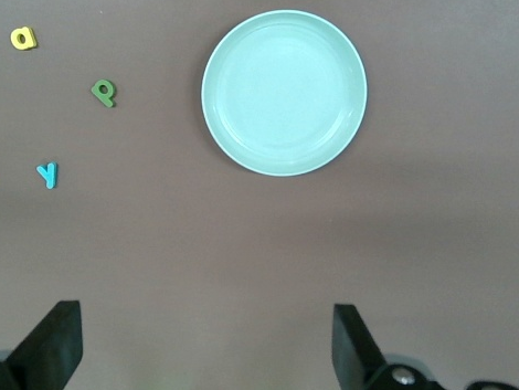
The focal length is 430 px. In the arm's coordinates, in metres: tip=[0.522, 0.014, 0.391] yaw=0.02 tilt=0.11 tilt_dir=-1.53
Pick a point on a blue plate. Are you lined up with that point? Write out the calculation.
Blue plate: pixel (284, 83)
Going straight down, the gripper lands at: (226, 138)
Error right in the picture ~ 0.072 m
Error up in the picture ~ 0.067 m
Picture right, in the arm's axes = (cos(yaw), sin(yaw)) = (cos(0.02), sin(0.02)) = (1.000, 0.020)
Picture up, in the arm's axes = (-sin(yaw), cos(yaw)) = (-0.020, 1.000)
Move = error right * picture right + error up * picture up = 0.072 * (1.000, 0.020) + 0.067 * (-0.020, 1.000) = (0.071, 0.068) m
Goal = tip + move = (0.522, 0.014) + (0.071, 0.068) = (0.593, 0.082) m
Length of the move = sqrt(0.071**2 + 0.068**2) = 0.098 m
Lined up (within 0.02 m)? 0.098 >= 0.02, so no
